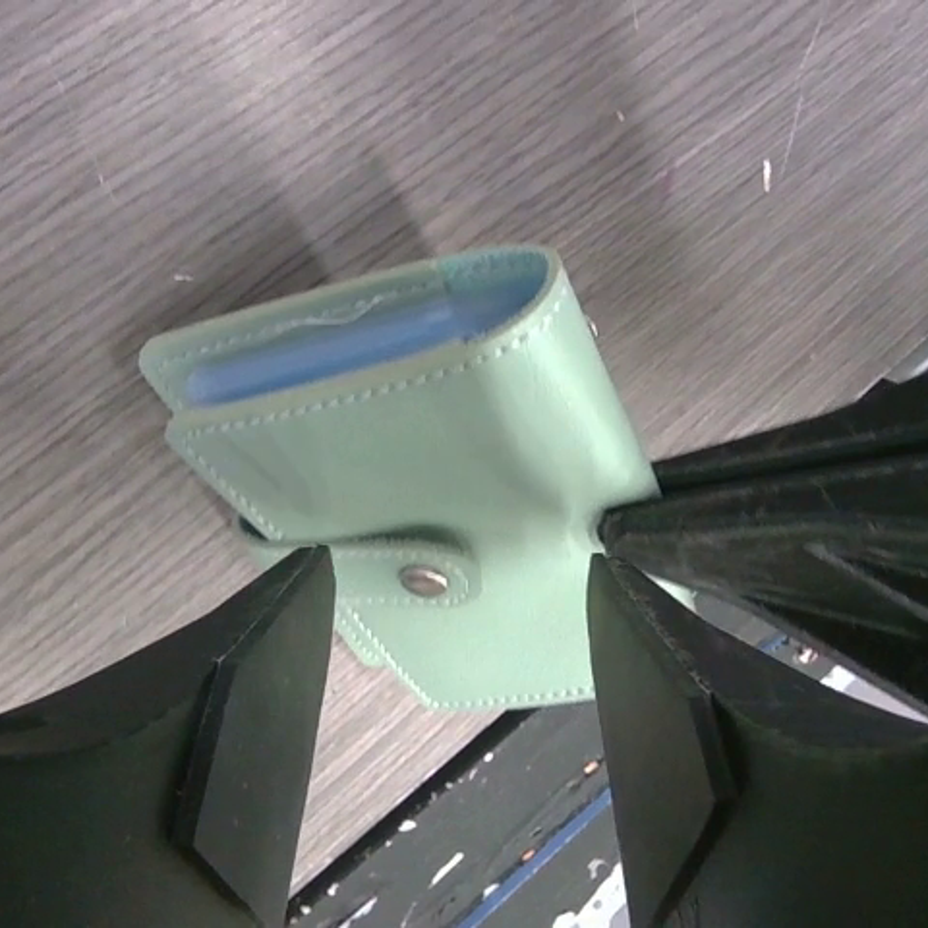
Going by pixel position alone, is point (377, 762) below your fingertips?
Yes
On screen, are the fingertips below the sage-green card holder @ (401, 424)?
Yes
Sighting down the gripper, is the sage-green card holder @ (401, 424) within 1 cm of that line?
No
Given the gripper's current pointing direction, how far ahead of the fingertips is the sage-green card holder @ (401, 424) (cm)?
0.9 cm
